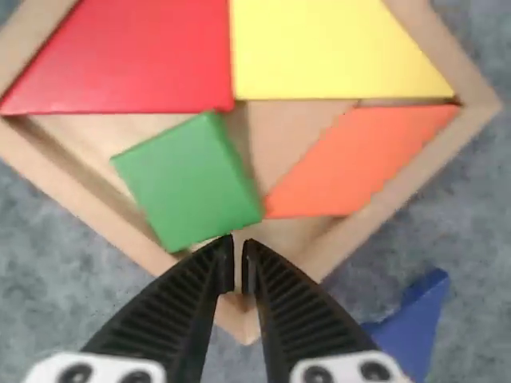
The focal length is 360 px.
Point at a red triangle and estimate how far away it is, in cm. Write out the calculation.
Position in the image: (144, 56)
Edges: (35, 57), (230, 56)
Span in pixels = sqrt((230 - 35)**2 + (57 - 56)**2) = 195 px
Physical span ~ 5.5 cm
Depth = focal length * physical span / span in pixels = 360 * 5.5 / 195 = 10.2 cm
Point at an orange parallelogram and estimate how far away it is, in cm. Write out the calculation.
Position in the image: (359, 159)
Edges: (329, 128), (383, 184)
Span in pixels = sqrt((383 - 329)**2 + (184 - 128)**2) = 78 px
Physical span ~ 2.6 cm
Depth = focal length * physical span / span in pixels = 360 * 2.6 / 78 = 12.0 cm
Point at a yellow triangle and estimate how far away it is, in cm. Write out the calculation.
Position in the image: (319, 48)
Edges: (232, 50), (419, 48)
Span in pixels = sqrt((419 - 232)**2 + (50 - 48)**2) = 187 px
Physical span ~ 5.5 cm
Depth = focal length * physical span / span in pixels = 360 * 5.5 / 187 = 10.6 cm
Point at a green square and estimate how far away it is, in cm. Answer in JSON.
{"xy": [188, 179], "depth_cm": 11.0}
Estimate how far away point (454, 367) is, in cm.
14.9
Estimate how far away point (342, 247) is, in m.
0.122
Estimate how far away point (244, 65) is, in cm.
10.5
